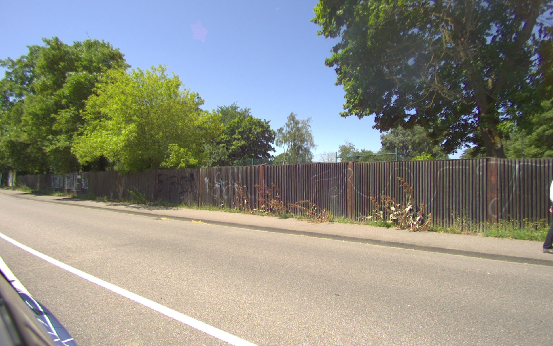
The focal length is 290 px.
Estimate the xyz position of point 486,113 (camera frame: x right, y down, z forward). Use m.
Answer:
(11.28, -3.00, 15.11)

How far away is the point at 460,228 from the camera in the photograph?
26.4 ft

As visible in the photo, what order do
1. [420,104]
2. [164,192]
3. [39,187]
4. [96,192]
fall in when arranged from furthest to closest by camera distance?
[39,187]
[96,192]
[164,192]
[420,104]

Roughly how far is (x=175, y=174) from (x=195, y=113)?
4910 mm

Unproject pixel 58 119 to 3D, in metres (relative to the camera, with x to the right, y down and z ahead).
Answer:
(-17.02, -4.07, 22.86)

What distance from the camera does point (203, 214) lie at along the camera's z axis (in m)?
12.5

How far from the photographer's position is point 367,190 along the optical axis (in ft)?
32.0

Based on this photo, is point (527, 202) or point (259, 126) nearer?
point (527, 202)

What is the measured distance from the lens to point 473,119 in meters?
16.1

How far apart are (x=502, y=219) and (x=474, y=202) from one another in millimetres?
732

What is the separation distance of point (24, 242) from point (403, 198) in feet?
34.2

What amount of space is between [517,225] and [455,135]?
13440 millimetres

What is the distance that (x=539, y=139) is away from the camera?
38216 mm

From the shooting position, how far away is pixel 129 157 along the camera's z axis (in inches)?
629

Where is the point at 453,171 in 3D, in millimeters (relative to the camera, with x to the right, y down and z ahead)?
(5278, -6, 8372)

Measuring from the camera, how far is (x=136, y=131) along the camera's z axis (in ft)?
49.4

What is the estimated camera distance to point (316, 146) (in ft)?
261

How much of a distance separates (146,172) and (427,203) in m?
15.1

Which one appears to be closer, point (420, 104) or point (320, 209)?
point (320, 209)

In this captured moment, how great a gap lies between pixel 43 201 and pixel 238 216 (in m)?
18.1

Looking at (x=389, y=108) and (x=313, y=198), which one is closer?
(x=313, y=198)

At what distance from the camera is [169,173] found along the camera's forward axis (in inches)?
645

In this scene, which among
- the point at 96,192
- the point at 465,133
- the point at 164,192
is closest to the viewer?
the point at 164,192
